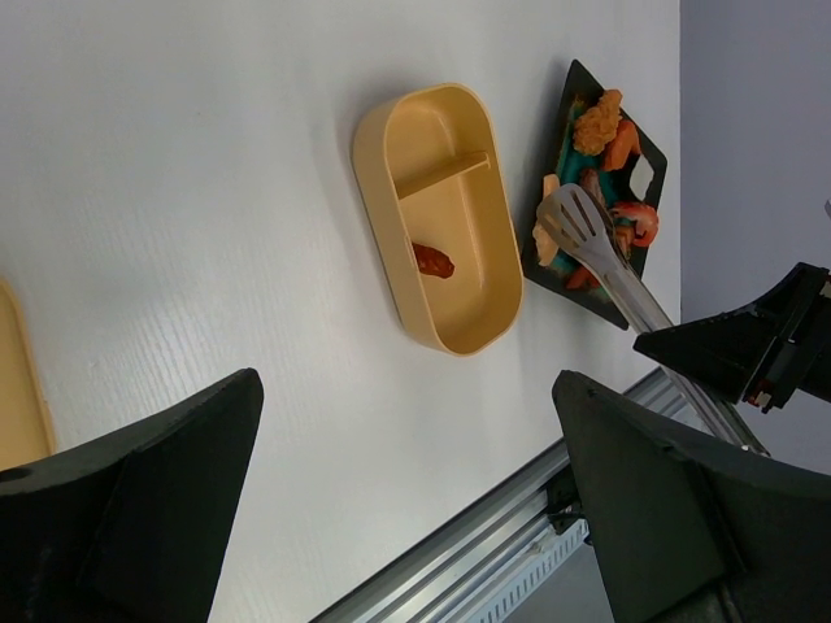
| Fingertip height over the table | 19 cm. |
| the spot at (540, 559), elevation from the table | 0 cm. |
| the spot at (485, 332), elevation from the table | 3 cm. |
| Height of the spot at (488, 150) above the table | 3 cm. |
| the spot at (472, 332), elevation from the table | 2 cm. |
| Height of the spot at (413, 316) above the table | 2 cm. |
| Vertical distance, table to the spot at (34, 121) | 0 cm. |
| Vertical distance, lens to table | 30 cm. |
